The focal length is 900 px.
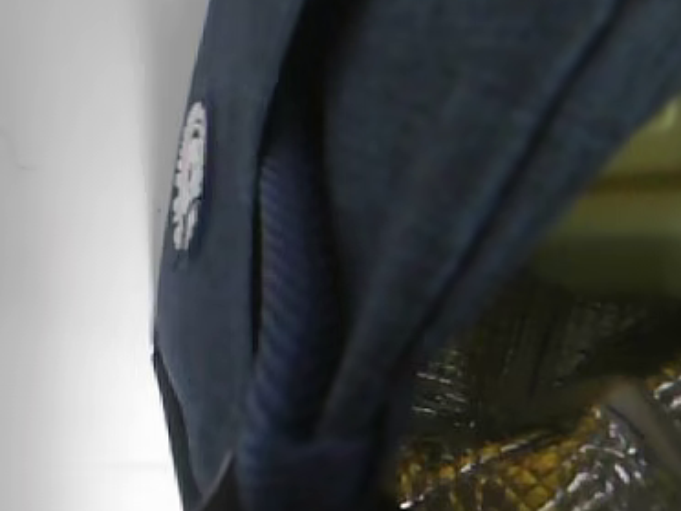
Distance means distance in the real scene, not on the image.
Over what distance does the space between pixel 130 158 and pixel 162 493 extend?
90 mm

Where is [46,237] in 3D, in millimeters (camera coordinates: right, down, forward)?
(-77, -5, 232)

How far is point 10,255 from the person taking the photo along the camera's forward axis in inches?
9.13

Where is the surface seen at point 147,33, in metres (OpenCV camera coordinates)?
(-0.049, -0.057, 0.228)

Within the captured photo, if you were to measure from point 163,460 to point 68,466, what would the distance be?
26 mm

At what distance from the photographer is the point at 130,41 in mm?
228

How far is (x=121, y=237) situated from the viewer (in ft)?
0.76

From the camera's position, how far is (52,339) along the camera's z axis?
234 mm

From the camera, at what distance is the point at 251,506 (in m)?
0.10

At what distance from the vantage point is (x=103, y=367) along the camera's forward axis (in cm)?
23.6

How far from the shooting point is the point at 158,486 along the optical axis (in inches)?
9.43

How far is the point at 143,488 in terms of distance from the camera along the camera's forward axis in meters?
0.24

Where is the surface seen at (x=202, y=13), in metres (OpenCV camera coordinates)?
(-0.035, -0.062, 0.228)

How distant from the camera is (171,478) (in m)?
0.24
